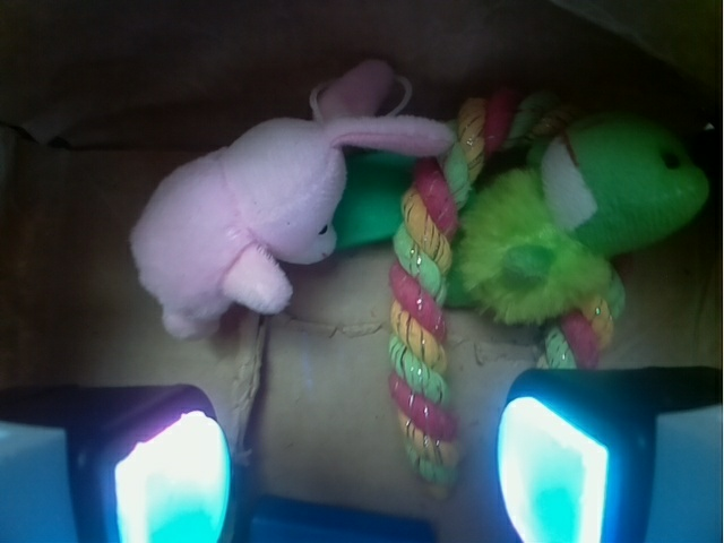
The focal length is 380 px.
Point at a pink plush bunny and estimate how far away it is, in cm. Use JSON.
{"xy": [252, 204], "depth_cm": 9.3}
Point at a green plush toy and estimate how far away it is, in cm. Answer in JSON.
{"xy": [614, 183], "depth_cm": 7.9}
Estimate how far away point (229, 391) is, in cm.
13.8
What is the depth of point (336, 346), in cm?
13.9
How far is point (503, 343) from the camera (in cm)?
13.4
